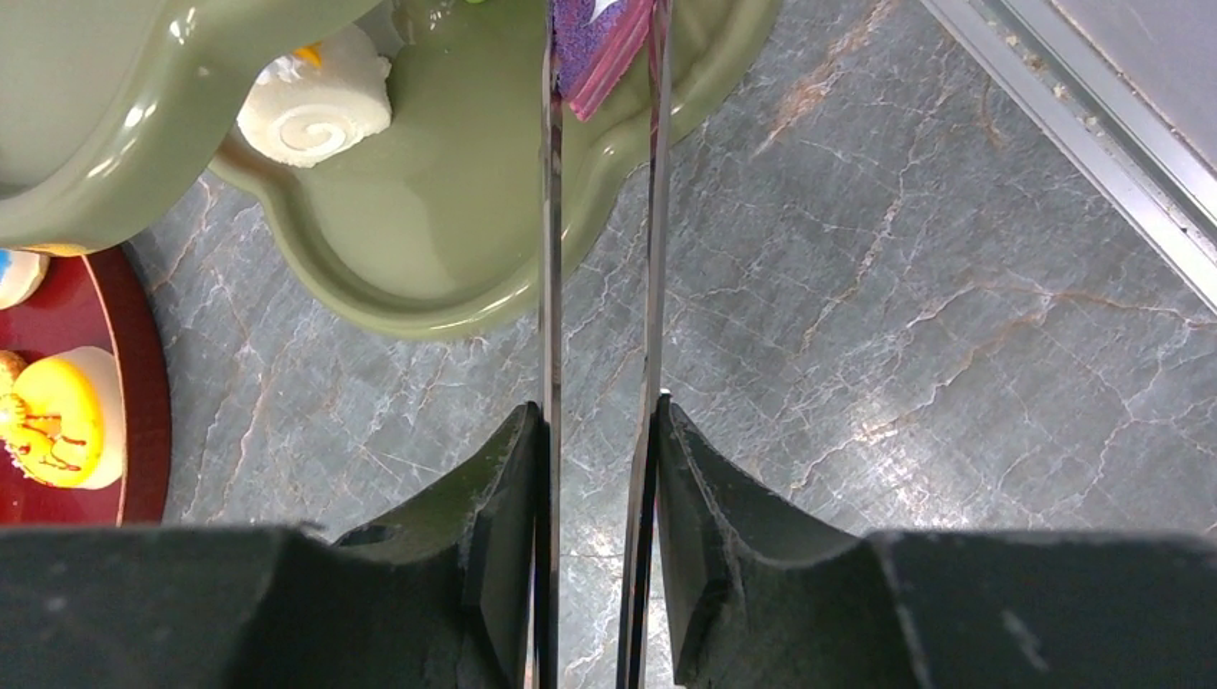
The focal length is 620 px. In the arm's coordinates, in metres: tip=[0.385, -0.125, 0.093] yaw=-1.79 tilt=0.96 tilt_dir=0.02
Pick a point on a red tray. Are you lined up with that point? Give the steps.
Red tray: at (112, 316)
Where the gripper would land if it went straight down: (672, 398)
Gap right in the picture ≈ -0.258 m
Gap up in the picture ≈ 0.035 m
Picture right, in the arm's axes = (cos(yaw), sin(yaw)) = (cos(-1.79), sin(-1.79)) = (-0.217, -0.976)
Picture up, in the arm's axes = (-sin(yaw), cos(yaw)) = (0.976, -0.217)
Move = gap right · picture right + gap up · picture up = -0.258 · (-0.217, -0.976) + 0.035 · (0.976, -0.217) = (0.090, 0.244) m
Target = tip + move = (0.385, -0.125) + (0.090, 0.244) = (0.475, 0.119) m
Distance to move = √(0.090² + 0.244²) = 0.260 m
Lined up (within 0.02 m)? 0.260 ≥ 0.02, so no
